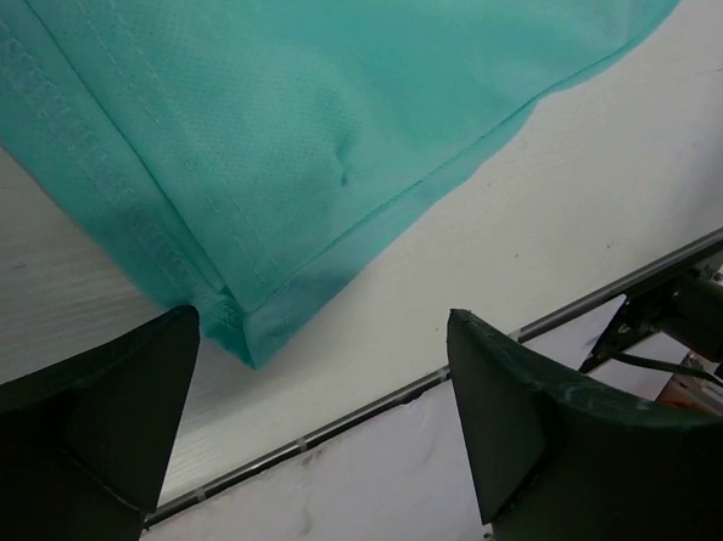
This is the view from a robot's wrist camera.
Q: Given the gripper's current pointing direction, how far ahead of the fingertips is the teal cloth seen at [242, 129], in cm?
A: ~3.3 cm
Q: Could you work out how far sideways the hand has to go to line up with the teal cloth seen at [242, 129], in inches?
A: 0.9 in left
